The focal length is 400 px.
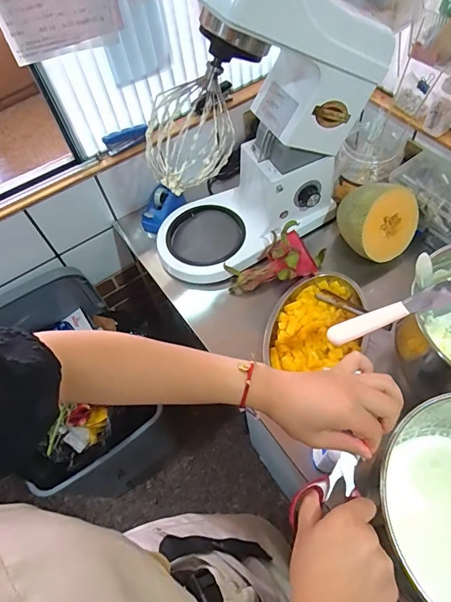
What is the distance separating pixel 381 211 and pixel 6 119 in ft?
8.104

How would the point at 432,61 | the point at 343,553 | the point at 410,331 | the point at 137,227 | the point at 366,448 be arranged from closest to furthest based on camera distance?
the point at 343,553
the point at 366,448
the point at 410,331
the point at 432,61
the point at 137,227

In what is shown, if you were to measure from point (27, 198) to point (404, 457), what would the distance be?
0.794 m

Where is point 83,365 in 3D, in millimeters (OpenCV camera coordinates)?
(-135, 61, 396)

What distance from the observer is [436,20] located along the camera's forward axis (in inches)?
26.35

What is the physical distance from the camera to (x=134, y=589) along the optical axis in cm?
25.2

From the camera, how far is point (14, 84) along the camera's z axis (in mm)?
2335

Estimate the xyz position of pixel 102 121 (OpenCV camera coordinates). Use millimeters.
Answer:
(-255, -374, 841)

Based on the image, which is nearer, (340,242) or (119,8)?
(119,8)

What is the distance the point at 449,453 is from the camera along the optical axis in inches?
21.65

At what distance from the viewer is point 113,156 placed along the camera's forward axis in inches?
33.17

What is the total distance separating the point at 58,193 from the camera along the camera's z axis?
0.815 meters

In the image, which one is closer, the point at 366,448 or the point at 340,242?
the point at 366,448

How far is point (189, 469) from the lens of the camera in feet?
4.548

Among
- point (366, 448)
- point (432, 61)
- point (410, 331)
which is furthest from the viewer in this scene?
point (432, 61)

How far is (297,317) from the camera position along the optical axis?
723 mm

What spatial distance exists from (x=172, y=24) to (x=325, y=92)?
1.121 feet

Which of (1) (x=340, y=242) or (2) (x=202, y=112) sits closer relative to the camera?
(2) (x=202, y=112)

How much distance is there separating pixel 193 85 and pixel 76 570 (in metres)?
0.579

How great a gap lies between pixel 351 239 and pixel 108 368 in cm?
53.3

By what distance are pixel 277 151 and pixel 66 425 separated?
2.460 feet

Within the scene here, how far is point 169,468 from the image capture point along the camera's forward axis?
138.7 centimetres

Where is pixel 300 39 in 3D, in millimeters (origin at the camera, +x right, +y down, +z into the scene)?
(104, -364, 541)
